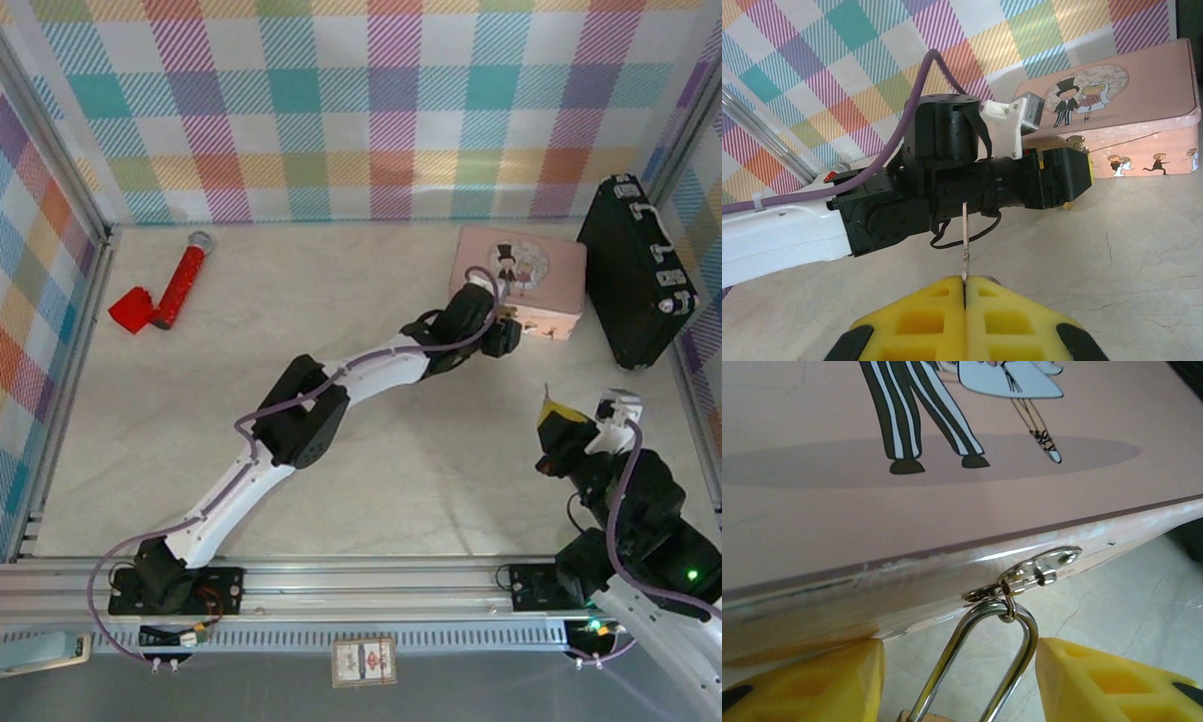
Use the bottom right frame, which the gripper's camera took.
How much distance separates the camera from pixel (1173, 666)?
Roughly 0.164 metres.
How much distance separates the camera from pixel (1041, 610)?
Roughly 0.150 metres.
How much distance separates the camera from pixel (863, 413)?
Roughly 0.053 metres.
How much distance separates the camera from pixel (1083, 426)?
Roughly 0.078 metres.
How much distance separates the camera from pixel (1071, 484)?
Roughly 0.065 metres.
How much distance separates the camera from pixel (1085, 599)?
Roughly 0.163 metres.
